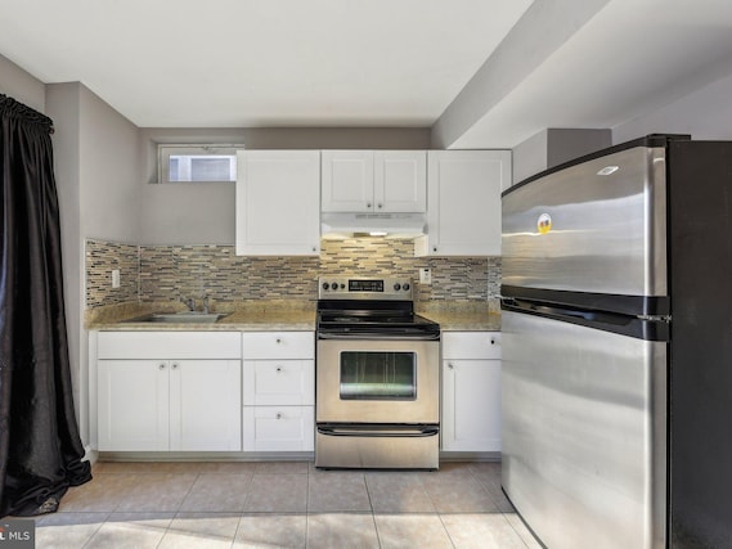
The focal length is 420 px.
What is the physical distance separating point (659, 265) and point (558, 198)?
0.46 meters

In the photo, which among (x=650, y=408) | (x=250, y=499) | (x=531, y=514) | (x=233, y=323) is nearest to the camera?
(x=650, y=408)

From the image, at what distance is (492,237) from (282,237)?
141 cm

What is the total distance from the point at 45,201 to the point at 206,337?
111 centimetres

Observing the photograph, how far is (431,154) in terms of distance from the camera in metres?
2.85

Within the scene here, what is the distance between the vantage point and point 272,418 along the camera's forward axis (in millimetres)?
2538

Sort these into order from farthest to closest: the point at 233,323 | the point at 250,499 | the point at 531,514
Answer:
the point at 233,323
the point at 250,499
the point at 531,514

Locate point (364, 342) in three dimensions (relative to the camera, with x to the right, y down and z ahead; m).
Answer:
(-0.01, 0.40, 2.51)

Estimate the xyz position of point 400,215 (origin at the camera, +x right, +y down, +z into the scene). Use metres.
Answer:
(0.23, -0.39, 2.79)

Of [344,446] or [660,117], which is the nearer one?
[660,117]

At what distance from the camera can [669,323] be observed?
3.99 feet

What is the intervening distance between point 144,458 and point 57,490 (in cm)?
49

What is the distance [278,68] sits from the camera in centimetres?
220

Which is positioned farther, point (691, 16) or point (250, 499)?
point (250, 499)

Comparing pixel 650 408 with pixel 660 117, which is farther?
pixel 660 117

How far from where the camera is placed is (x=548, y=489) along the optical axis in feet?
5.51

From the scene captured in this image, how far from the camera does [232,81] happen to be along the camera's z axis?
2345 mm

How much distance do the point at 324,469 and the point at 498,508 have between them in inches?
38.5

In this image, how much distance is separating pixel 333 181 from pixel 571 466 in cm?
207

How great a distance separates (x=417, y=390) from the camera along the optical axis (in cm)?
251

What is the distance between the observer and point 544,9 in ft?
5.24

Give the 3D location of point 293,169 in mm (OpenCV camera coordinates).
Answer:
(-481, -702, 2811)

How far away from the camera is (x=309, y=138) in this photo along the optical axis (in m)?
3.09
